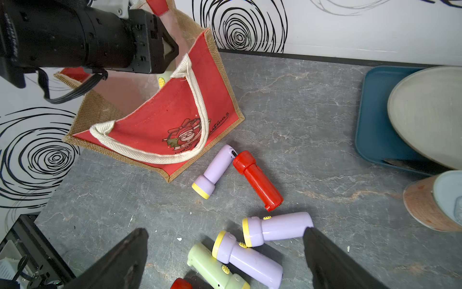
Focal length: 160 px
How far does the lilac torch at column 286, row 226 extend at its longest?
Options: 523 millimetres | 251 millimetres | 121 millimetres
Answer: 121 millimetres
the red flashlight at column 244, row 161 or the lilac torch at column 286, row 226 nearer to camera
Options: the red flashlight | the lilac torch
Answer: the lilac torch
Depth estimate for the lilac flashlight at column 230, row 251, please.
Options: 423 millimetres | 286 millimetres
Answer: 286 millimetres
